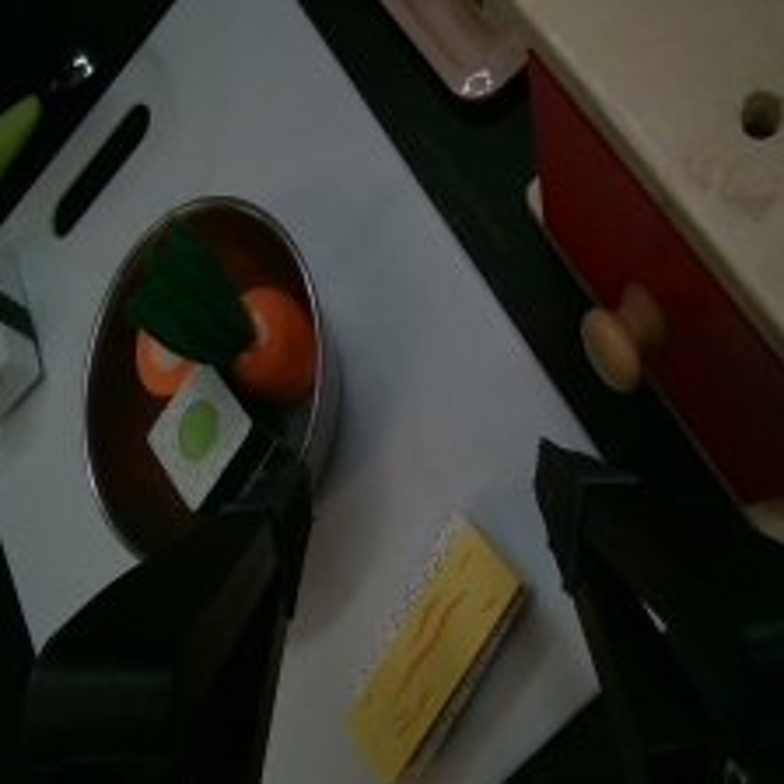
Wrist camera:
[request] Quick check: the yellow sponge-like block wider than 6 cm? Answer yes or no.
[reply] No
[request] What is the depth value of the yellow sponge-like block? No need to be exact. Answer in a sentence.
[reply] The camera depth at the yellow sponge-like block is 19 cm.
